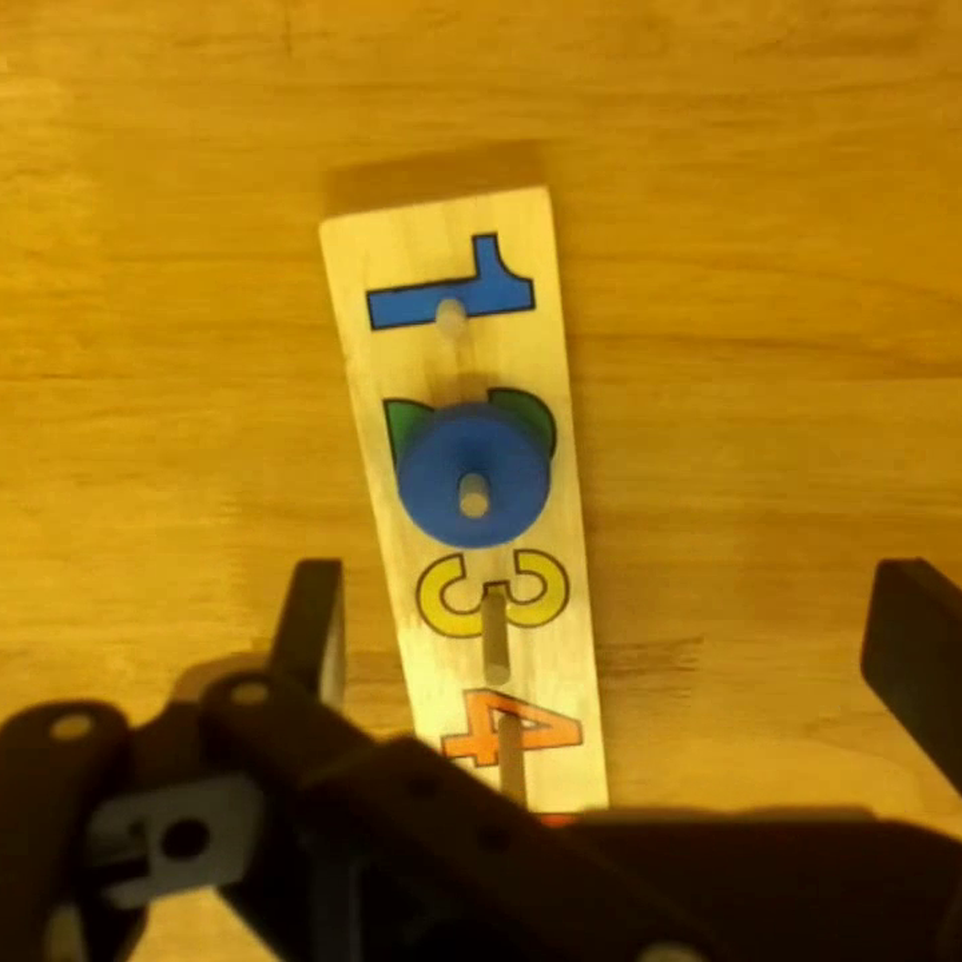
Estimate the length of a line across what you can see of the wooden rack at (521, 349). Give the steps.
Real span ≈ 5.5 cm
Edge pixels: (375, 524), (580, 495)
Span in pixels = √((580 − 375)² + (524 − 495)²) = 207 px
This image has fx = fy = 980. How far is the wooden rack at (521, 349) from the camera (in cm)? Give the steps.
Distance = focal length × real span / span in pixels = 980 × 5.5 / 207 = 26.0 cm
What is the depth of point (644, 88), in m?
0.22
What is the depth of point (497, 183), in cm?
23.0
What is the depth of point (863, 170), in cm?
22.7
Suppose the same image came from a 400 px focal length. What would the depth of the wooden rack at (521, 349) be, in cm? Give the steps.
Distance = focal length × real span / span in pixels = 400 × 5.5 / 207 = 10.6 cm
